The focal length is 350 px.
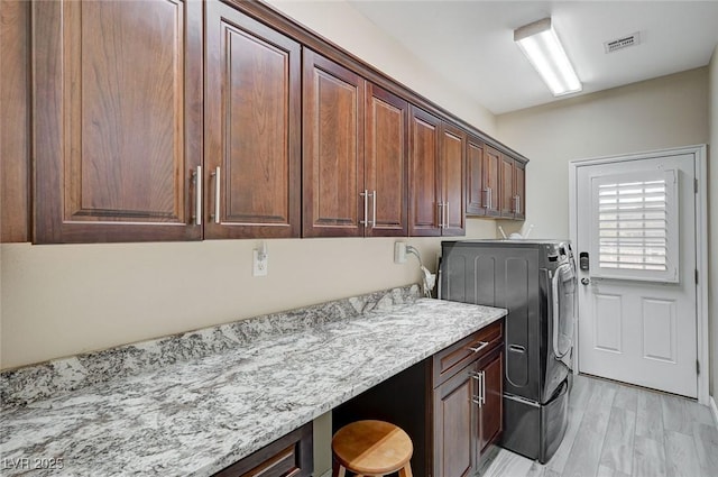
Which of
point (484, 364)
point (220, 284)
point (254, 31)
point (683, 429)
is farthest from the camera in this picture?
point (683, 429)

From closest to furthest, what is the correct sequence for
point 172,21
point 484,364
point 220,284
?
point 172,21 → point 220,284 → point 484,364

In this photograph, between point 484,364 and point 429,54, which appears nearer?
point 484,364

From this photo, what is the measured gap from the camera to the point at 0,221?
75 cm

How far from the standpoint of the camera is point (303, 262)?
1.85 m

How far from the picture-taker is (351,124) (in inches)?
63.6

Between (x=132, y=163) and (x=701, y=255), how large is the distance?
3902 millimetres

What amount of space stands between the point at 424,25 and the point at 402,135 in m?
0.96

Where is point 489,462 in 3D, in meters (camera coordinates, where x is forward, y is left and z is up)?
(2.16, -0.80, -1.37)

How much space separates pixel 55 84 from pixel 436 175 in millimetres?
1857

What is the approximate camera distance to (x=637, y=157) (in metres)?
3.16

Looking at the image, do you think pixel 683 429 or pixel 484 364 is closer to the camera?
pixel 484 364

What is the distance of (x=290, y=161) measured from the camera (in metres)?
1.34

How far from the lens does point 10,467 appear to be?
0.74 meters

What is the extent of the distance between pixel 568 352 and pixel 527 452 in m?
0.71

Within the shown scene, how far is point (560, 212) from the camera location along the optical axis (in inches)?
141

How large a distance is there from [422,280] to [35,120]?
2.37 m

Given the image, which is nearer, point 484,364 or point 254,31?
point 254,31

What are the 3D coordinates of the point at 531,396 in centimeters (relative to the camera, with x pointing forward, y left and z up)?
(218, -106, -97)

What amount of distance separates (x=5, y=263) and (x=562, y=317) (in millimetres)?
2672

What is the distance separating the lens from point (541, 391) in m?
2.13

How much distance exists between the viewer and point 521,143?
3.84m

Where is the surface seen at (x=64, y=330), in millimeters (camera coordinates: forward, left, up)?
(1091, 909, -284)
